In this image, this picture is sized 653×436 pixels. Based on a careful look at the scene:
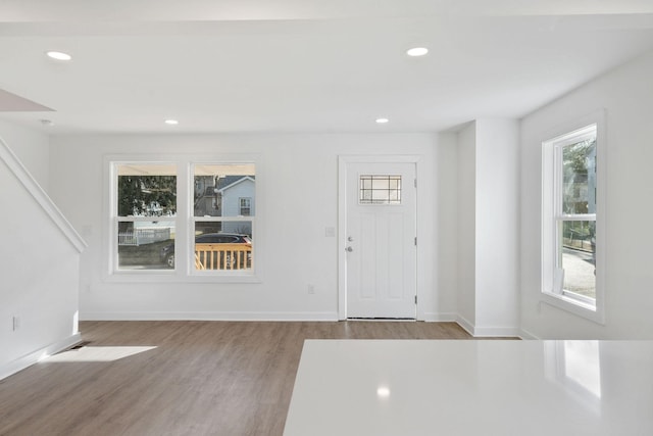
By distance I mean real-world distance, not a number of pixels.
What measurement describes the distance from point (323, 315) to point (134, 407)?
2610mm

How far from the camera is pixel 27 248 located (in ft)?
11.5

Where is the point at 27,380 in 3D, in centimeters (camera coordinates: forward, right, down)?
(314, -237, 128)

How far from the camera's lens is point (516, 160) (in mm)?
4270

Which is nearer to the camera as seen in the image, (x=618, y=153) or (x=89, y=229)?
(x=618, y=153)

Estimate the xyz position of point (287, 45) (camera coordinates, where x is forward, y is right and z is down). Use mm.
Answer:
(2418, -239, -1050)

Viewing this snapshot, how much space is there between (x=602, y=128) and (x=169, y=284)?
477 cm

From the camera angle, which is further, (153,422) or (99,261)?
(99,261)

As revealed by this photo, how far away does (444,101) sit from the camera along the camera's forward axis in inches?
143

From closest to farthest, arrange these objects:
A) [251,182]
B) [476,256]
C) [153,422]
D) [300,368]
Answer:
[300,368]
[153,422]
[476,256]
[251,182]

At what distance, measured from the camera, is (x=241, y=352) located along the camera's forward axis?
12.3 ft

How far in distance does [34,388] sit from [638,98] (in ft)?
15.5

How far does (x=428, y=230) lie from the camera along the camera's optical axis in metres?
4.94

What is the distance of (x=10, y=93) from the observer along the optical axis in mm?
3387

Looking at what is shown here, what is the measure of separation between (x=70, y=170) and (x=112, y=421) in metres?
3.68

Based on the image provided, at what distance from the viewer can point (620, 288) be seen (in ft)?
8.97

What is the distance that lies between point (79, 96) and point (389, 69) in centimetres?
267

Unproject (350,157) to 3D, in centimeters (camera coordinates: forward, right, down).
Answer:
(495, 30, -75)

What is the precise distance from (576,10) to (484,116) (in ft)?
8.36

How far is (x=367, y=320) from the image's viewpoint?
4.93m

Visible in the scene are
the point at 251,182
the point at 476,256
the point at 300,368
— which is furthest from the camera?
the point at 251,182

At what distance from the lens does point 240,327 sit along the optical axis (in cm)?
466

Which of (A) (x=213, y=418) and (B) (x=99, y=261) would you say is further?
(B) (x=99, y=261)
